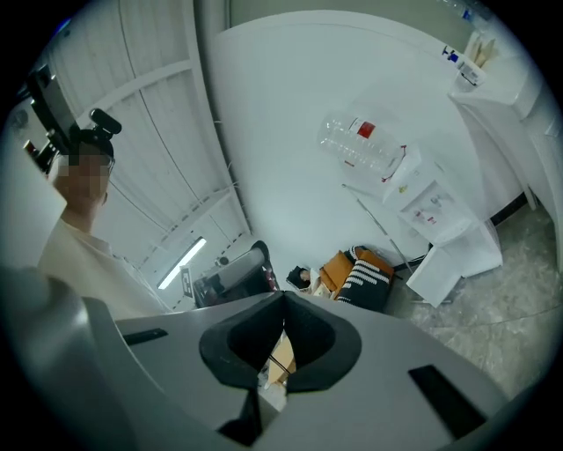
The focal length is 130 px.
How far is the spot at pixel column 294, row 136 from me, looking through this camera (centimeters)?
approximately 99.5 cm
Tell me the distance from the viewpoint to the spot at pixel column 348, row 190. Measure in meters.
approximately 1.020 m
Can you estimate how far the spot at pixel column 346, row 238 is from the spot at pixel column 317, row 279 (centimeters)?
approximately 95.1 cm
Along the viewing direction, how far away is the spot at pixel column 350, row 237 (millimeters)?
approximately 1428 mm
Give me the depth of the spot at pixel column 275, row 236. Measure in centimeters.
approximately 309.3 cm
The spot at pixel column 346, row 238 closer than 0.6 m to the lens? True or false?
false
